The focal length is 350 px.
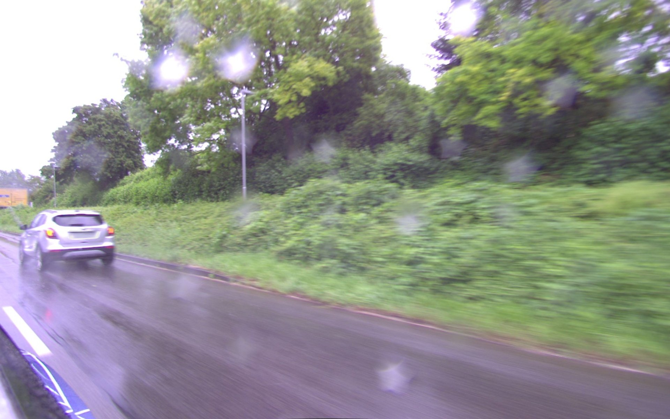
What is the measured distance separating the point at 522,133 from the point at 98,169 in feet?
134

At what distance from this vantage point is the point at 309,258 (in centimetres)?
785

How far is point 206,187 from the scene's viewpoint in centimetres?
2318

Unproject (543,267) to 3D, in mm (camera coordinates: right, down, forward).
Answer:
(3012, 812, 4899)

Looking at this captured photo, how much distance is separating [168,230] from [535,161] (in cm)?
1375

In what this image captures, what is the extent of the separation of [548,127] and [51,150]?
47.8 m

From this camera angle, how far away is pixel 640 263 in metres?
3.90

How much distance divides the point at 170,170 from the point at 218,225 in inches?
712

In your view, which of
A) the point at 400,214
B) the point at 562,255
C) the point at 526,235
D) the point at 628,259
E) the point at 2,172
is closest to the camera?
the point at 628,259

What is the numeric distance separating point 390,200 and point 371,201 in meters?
0.47

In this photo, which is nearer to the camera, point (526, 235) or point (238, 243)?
point (526, 235)

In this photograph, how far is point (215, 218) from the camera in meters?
12.9

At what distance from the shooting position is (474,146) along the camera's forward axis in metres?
15.1

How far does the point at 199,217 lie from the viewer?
45.3 feet

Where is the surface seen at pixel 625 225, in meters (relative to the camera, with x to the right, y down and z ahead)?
(4.27, 0.23, 5.02)

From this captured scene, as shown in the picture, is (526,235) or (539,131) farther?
(539,131)

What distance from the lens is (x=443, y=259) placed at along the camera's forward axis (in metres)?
5.28

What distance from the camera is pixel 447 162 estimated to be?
48.1 feet

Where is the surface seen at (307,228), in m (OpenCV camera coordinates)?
(-0.57, 0.50, 8.89)

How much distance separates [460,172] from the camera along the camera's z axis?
46.8ft

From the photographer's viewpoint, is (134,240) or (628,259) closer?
(628,259)

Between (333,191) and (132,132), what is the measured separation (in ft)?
150

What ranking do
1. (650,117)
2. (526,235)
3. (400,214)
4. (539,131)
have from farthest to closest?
1. (539,131)
2. (650,117)
3. (400,214)
4. (526,235)
